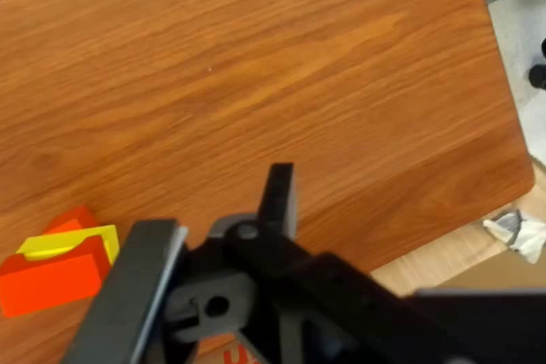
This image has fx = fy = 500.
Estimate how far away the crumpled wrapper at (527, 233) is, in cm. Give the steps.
True size ≈ 4.9 cm
Edges: (502, 214), (545, 247)
Size in pixels = sqrt((545 - 502)^2 + (247 - 214)^2) = 54 px
Distance = focal length * true size / size in pixels = 500 * 4.9 / 54 = 45.4 cm
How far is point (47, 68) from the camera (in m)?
0.366
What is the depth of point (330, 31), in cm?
40.6
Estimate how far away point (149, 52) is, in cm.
37.9
